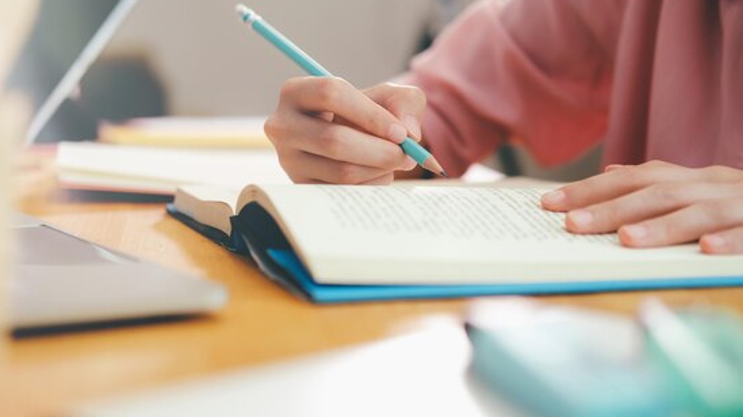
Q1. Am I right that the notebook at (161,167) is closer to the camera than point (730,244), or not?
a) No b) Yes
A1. a

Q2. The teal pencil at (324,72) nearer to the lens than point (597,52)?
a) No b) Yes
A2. b

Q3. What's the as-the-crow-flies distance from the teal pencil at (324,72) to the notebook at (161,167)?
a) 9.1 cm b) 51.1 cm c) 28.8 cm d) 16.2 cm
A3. d

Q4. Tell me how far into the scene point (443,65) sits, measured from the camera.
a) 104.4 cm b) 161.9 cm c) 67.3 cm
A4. a

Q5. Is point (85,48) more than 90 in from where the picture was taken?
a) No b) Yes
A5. a

